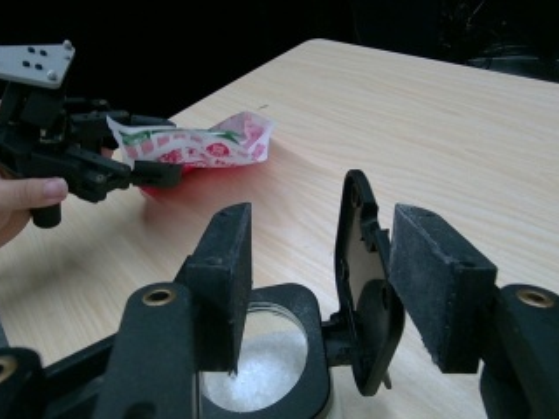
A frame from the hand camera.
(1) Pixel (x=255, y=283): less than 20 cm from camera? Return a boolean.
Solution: false
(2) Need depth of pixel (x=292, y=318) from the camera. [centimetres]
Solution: The camera is 20.1 cm from pixel (x=292, y=318).
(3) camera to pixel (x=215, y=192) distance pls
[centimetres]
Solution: Pixel (x=215, y=192) sits about 41.7 cm away.
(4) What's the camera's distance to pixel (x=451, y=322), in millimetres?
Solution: It's about 71 mm away.
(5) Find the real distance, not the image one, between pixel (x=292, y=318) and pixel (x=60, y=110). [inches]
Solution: They're about 8.8 in apart.
